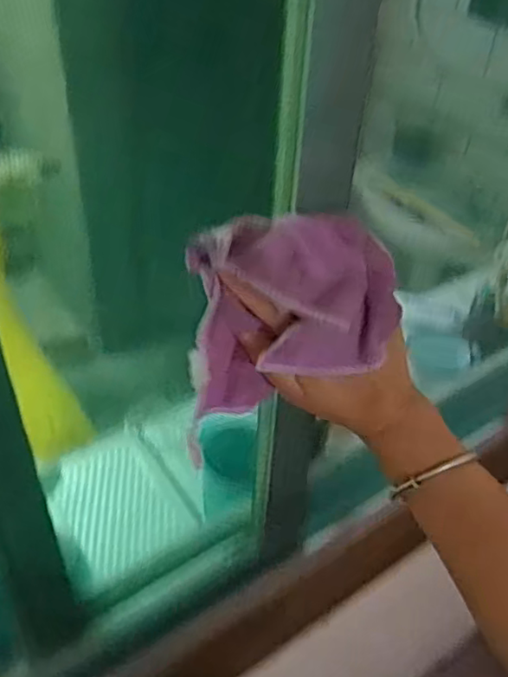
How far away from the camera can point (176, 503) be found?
70.9cm

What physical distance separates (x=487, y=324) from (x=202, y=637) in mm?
515

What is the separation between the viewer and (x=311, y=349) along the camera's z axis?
1.258 feet

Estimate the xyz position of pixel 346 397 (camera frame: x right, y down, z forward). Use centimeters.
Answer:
(6.0, 3.8, 40.4)

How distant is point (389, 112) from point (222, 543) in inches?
64.53

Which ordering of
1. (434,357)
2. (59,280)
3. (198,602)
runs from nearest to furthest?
(198,602) → (434,357) → (59,280)

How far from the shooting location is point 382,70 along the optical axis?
6.155 feet

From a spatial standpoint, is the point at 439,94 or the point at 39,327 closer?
the point at 439,94

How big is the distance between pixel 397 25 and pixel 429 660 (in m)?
1.68

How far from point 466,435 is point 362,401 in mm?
393

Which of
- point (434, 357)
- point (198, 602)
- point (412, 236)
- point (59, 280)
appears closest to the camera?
point (198, 602)

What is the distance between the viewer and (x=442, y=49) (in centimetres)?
177.0

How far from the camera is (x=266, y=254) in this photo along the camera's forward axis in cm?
33.8

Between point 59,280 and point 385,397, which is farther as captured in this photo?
point 59,280

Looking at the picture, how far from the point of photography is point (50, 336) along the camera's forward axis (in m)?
2.20

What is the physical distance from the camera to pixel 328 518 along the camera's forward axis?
64.1 centimetres

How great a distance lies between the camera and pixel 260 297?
1.165 ft

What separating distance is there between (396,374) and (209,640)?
14.07 inches

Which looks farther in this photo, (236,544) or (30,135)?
(30,135)

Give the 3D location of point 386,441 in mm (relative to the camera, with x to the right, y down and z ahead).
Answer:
(87, 67, 411)

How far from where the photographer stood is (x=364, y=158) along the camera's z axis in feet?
6.25

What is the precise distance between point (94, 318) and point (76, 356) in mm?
152

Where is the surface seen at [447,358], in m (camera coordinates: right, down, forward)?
(0.244, 0.026, 0.785)
